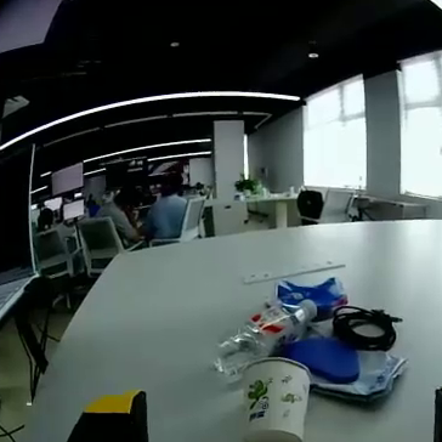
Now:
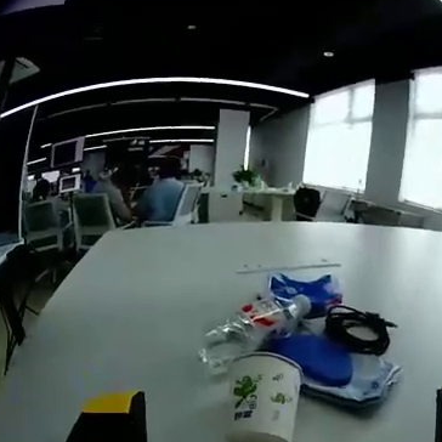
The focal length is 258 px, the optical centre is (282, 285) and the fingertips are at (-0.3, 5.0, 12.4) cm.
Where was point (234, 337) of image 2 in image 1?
[246, 346]
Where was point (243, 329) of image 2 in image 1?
[254, 338]
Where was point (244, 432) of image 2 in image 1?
[258, 432]
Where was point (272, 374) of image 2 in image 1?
[281, 377]
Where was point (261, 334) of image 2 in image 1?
[271, 341]
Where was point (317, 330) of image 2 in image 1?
[325, 332]
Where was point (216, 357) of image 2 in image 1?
[231, 366]
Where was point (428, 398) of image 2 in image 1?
[431, 391]
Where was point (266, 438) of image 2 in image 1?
[278, 435]
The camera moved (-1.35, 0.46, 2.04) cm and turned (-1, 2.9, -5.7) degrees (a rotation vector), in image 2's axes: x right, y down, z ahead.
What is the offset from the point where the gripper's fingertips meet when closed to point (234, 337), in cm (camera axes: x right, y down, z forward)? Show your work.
In image 1: (246, 346)
Lens distortion: small
With the camera's turn undone = (246, 346) rotated by (1, -2.9, 5.7) degrees = (227, 337)
Disparity in x = 227 - 234 = -7 px, too small to triangulate
Estimated depth ≈ 31.2 cm
Right of the camera ≈ -6.0 cm
Down from the camera ≈ 6.5 cm
From the fingertips = (right, down, depth) - fingertips = (-6.0, 6.5, 31.2) - (-0.3, 5.0, 12.4) = (-5.7, 1.5, 18.8) cm
Between the fingers? no
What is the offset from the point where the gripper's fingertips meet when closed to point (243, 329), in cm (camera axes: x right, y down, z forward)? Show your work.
In image 1: (254, 338)
Lens distortion: small
With the camera's turn undone = (254, 338) rotated by (1, -2.9, 5.7) degrees = (236, 330)
Disparity in x = 236 - 243 = -7 px, too small to triangulate
Estimated depth ≈ 30.1 cm
Right of the camera ≈ -4.7 cm
Down from the camera ≈ 5.3 cm
From the fingertips = (right, down, depth) - fingertips = (-4.7, 5.3, 30.1) - (-0.3, 5.0, 12.4) = (-4.4, 0.3, 17.7) cm
Between the fingers? no
